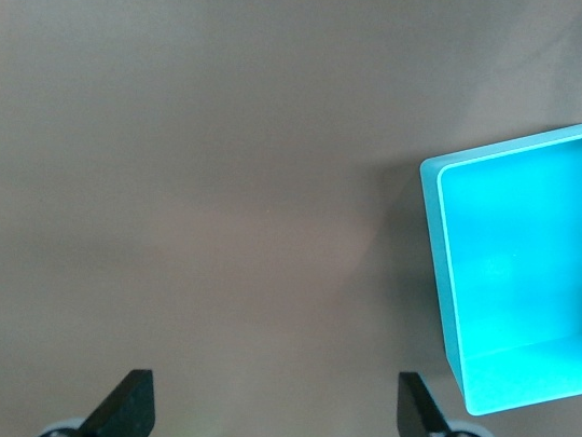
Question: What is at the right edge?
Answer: It is an empty, open-topped cyan bin.

Question: need distance the spot at pixel (155, 328) to the box seen at (447, 294)
Answer: About 39.4 centimetres.

Question: how about the box seen at (447, 294), is it farther than 20 centimetres from the camera
Return a boolean.
Answer: True

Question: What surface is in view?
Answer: It is a plain, smooth, greyish-brown surface.

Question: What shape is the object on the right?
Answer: Rectangular with rounded corners

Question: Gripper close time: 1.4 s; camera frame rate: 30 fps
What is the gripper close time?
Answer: The gripper close time is 1.4 s.

